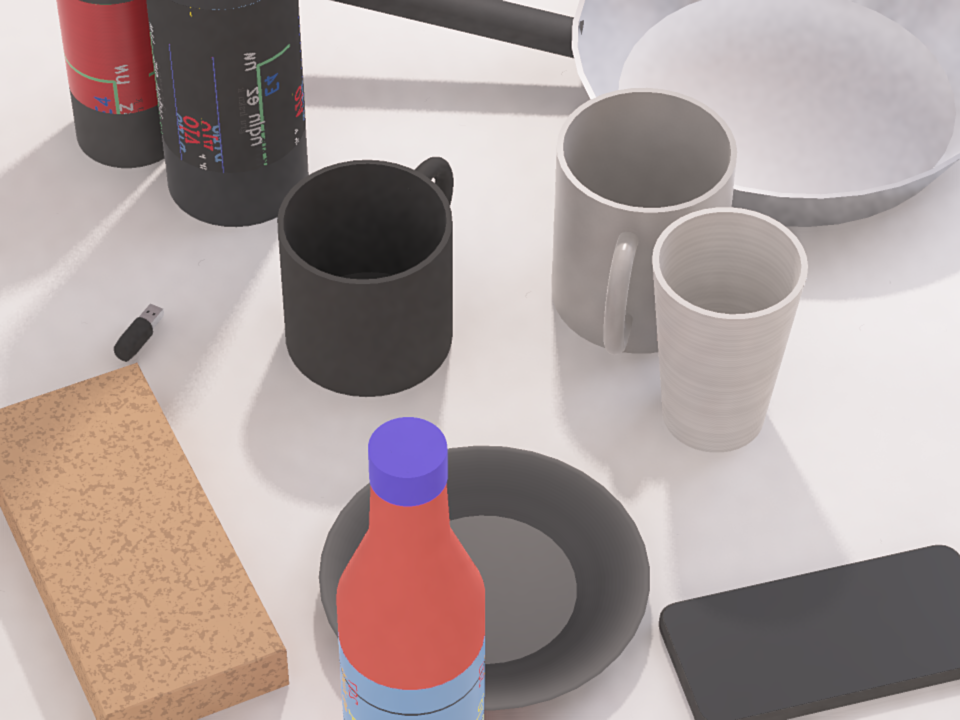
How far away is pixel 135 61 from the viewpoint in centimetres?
137.1

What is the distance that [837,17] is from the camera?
150.5 centimetres

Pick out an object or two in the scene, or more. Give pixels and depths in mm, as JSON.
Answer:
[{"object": "mug", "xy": [632, 170], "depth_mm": 1360}]

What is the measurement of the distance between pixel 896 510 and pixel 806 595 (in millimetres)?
76

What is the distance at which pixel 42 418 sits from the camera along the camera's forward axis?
4.163 ft

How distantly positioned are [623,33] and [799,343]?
0.236 m

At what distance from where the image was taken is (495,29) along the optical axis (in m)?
1.436

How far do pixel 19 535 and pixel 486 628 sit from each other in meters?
0.222

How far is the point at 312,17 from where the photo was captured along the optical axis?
59.39 inches

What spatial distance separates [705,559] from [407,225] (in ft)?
0.764

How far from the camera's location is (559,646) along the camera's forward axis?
120.7cm

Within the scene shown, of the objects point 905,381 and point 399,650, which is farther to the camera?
point 905,381

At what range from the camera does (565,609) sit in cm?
122.5

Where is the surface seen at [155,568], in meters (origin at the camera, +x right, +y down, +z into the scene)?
(-0.148, 0.095, 1.209)

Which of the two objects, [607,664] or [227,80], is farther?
[227,80]

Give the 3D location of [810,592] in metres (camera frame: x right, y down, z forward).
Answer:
(0.154, 0.108, 1.228)

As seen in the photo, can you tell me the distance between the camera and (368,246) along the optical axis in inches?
53.33

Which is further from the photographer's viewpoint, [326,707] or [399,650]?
[326,707]
